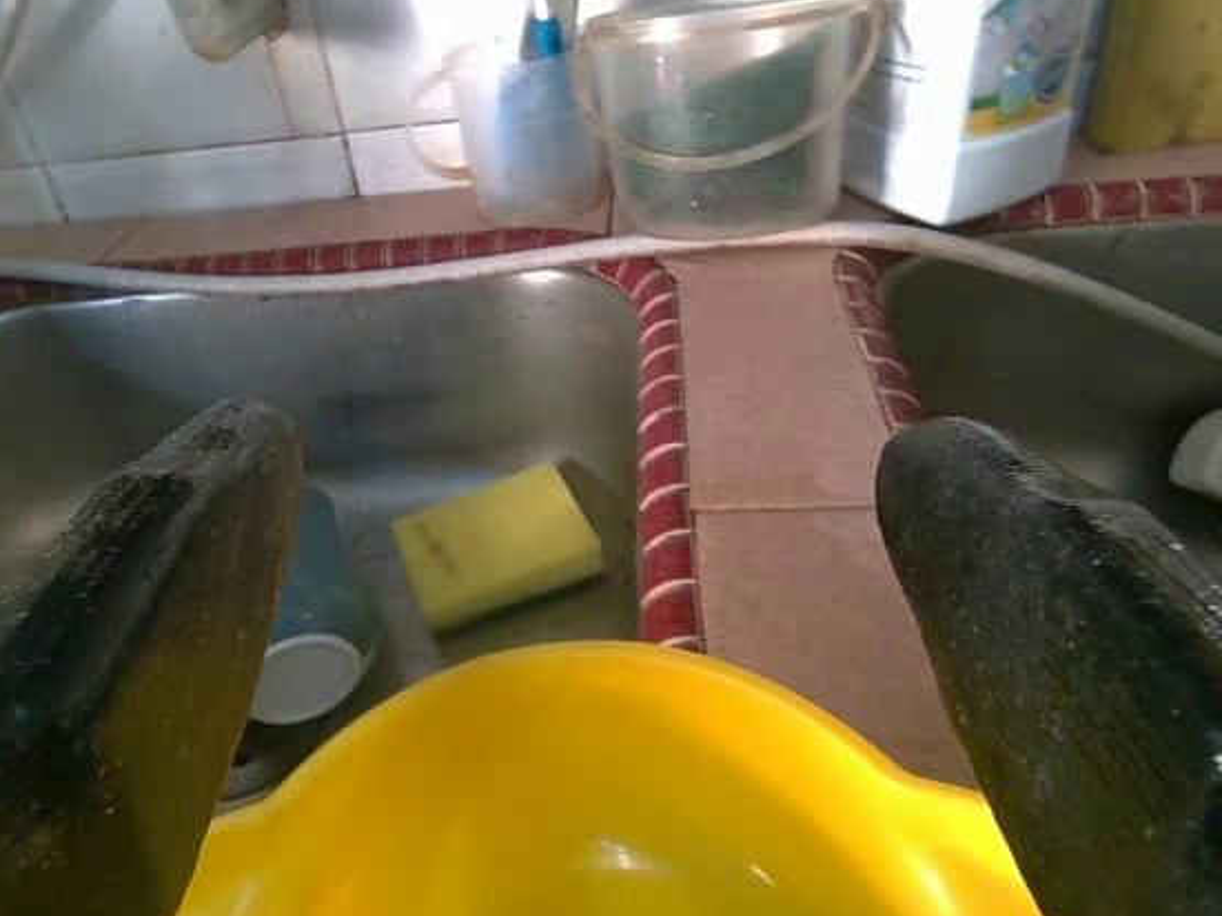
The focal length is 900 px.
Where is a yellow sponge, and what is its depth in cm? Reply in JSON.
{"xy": [515, 540], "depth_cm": 44.5}
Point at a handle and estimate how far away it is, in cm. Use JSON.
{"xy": [874, 3], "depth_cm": 35.0}
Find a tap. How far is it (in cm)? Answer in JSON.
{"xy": [229, 3], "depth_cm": 40.4}
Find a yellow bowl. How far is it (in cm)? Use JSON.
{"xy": [553, 790], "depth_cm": 15.2}
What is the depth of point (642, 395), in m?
0.33
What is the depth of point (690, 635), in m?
0.23
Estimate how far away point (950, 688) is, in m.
0.09
